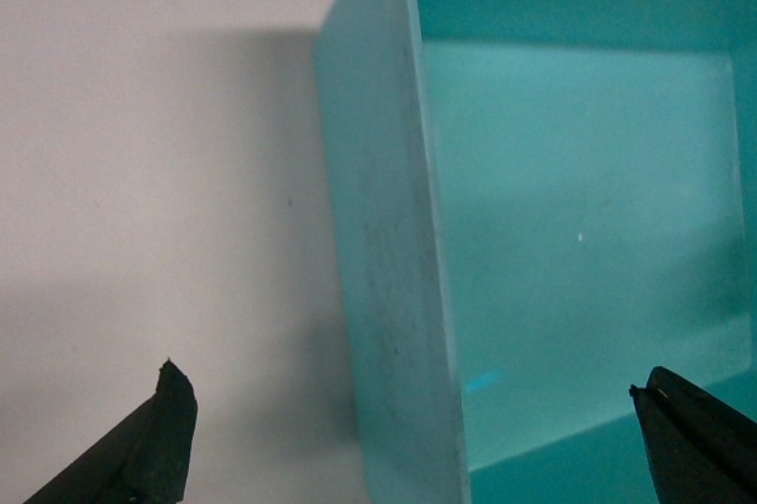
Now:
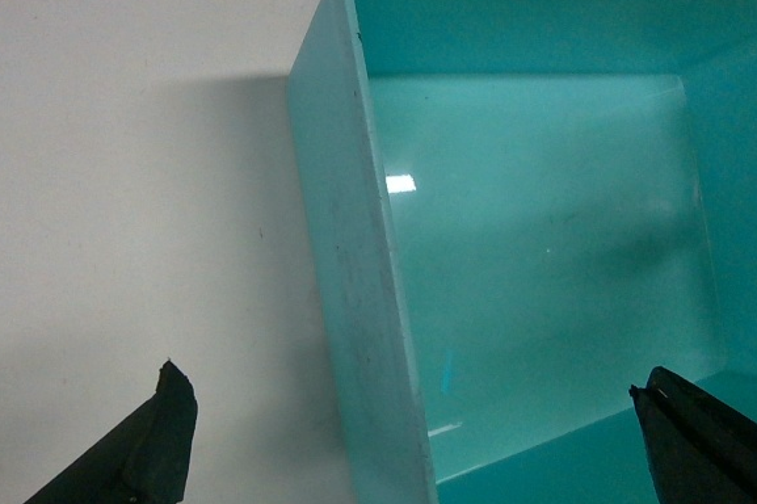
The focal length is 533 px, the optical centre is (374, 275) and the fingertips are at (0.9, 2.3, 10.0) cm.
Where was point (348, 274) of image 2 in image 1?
[377, 255]
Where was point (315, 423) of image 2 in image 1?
[328, 411]
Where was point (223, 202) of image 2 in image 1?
[240, 166]
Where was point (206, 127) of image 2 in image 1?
[224, 84]
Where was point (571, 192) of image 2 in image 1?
[610, 176]
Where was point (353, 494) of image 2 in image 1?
[365, 484]
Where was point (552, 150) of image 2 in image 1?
[594, 129]
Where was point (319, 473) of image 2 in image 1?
[330, 461]
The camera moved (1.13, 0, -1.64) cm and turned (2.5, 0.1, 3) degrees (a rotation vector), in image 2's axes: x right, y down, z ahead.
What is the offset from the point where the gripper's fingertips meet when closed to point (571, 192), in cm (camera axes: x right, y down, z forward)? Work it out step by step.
In image 1: (610, 176)
Lens distortion: small
Without the rotation = (610, 176) rotated by (-2.5, -0.1, -3) degrees = (602, 188)
Disparity in x = 602 - 571 = 31 px
Pixels from centre = 602 - 374 = 228 px
Depth = (focal length * move right - pixels from centre * move ahead) / disparity = (533 * 1.13 - 228 * (-1.64)) / 31 = (602.29 - (-373.92)) / 31 = 976.21 / 31 = 31.5 cm
Right of the camera = (x - centre x) * depth / focal length = (571 - 374) * 31.5 / 533 = 11.6 cm
Down from the camera = (y - centre y) * depth / focal length = (192 - 275) * 31.5 / 533 = -4.9 cm
Offset = (right, down, depth) - fingertips = (11.6, -4.9, 31.5) - (0.9, 2.3, 10.0) = (10.7, -7.2, 21.5) cm
Between the fingers? no
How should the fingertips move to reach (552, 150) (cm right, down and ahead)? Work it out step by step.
In image 1: (594, 129)
Lens distortion: small
Without the rotation = (594, 129) rotated by (-2.5, -0.1, -3) degrees = (583, 143)
Disparity in x = 583 - 552 = 31 px
Pixels from centre = 583 - 374 = 209 px
Depth = (focal length * move right - pixels from centre * move ahead) / disparity = (533 * 1.13 - 209 * (-1.64)) / 31 = (602.29 - (-342.76)) / 31 = 945.05 / 31 = 30.5 cm
Right of the camera ≈ 10.3 cm
Down from the camera ≈ -7.3 cm
Offset = (right, down, depth) - fingertips = (10.3, -7.3, 30.5) - (0.9, 2.3, 10.0) = (9.4, -9.6, 20.5) cm
Between the fingers? no
